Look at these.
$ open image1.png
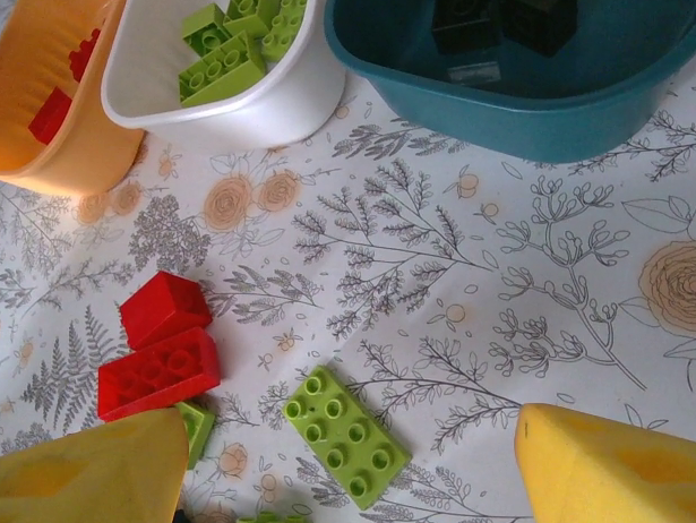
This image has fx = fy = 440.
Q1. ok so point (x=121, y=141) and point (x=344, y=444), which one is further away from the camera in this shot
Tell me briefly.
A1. Point (x=121, y=141), I'd say.

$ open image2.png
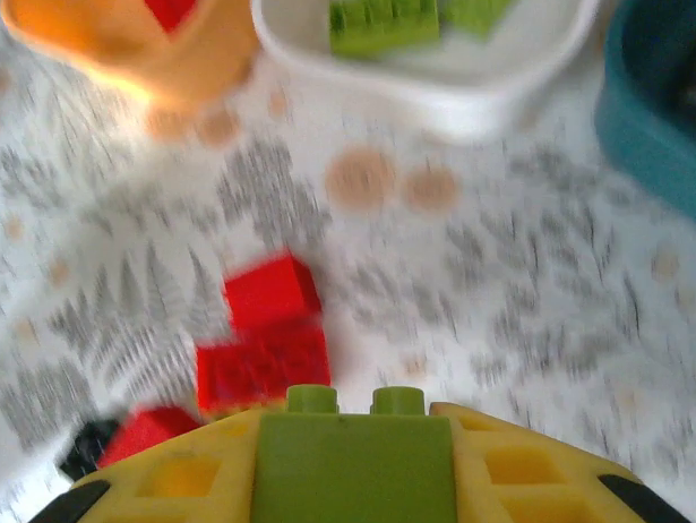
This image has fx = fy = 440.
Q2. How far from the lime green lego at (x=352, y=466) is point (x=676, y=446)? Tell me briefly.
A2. Close to 7.7 in.

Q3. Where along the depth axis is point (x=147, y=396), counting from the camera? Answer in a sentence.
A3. I'd estimate 10.2 in.

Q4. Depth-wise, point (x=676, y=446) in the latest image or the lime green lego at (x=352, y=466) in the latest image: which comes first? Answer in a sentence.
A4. The lime green lego at (x=352, y=466) in the latest image is closest.

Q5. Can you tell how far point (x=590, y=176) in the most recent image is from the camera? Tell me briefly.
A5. About 9.0 in from the camera.

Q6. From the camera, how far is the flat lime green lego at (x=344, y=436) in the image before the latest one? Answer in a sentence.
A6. It's roughly 8.2 in from the lens.

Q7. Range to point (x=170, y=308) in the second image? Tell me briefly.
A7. About 10.6 in.

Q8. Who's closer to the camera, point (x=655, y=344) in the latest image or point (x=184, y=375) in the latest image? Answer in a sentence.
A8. The nearer one is point (x=655, y=344) in the latest image.

